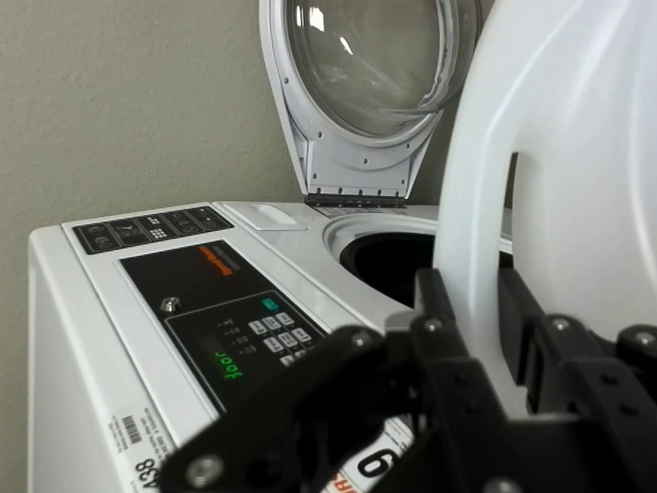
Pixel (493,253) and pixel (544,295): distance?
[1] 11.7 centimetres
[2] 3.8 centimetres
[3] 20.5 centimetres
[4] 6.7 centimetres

[2] 3.8 centimetres

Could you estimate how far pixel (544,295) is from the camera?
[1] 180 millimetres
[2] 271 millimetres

[1] 180 millimetres

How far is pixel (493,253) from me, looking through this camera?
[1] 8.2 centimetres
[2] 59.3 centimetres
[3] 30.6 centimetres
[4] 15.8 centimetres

[4] 15.8 centimetres

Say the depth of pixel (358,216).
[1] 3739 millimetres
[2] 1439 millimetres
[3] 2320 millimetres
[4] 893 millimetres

[4] 893 millimetres

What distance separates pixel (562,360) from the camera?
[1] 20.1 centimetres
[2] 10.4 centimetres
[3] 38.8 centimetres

[2] 10.4 centimetres

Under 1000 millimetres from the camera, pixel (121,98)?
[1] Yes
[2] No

[1] Yes

